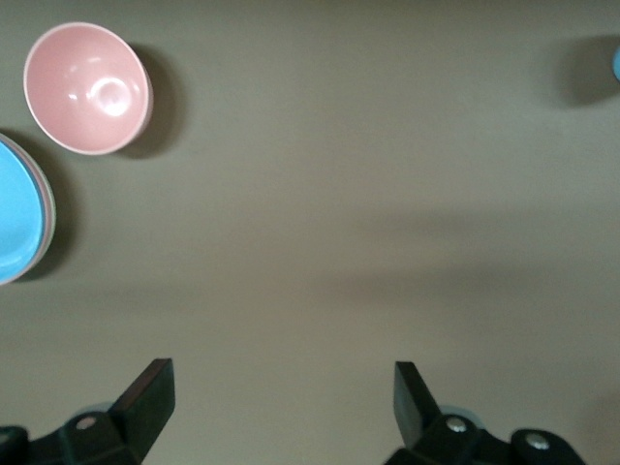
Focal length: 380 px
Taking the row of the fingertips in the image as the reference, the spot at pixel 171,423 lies below it.
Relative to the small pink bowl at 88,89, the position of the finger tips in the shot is lower.
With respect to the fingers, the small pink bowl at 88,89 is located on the left.
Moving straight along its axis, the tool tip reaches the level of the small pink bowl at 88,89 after 0.307 metres.
